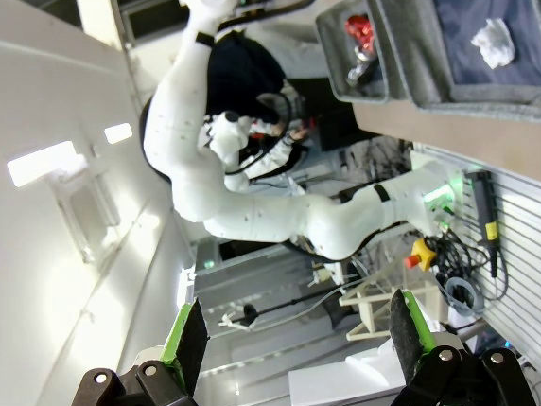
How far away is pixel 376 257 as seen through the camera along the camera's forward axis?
3.109 meters

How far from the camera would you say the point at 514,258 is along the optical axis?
62.9cm

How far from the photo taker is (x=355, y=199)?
822mm

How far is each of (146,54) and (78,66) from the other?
2408 millimetres

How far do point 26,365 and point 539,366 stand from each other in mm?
2223

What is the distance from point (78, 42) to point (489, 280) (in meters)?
4.686

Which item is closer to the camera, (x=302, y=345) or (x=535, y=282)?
(x=535, y=282)

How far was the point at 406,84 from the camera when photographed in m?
0.495

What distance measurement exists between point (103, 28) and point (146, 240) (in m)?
3.709

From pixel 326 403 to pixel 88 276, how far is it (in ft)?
7.961

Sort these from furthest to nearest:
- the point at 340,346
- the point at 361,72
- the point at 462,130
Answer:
1. the point at 340,346
2. the point at 361,72
3. the point at 462,130

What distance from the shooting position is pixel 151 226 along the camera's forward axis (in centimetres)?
466.5

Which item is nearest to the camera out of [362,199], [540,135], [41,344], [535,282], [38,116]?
[540,135]

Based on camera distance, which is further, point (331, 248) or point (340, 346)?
point (340, 346)

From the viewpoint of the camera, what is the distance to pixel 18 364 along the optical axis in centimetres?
136.6

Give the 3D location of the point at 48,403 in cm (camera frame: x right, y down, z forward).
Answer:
(-127.5, 112.4, 144.1)

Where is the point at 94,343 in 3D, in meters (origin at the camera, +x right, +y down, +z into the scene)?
(-1.336, 1.040, 2.233)

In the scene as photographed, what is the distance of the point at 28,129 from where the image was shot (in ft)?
7.250

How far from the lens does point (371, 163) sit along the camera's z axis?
323.2 cm

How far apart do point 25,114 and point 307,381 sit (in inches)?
105.73

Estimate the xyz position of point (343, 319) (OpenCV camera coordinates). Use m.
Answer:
(0.837, 1.330, 3.768)

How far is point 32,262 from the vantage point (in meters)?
1.866

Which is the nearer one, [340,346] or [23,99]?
[23,99]
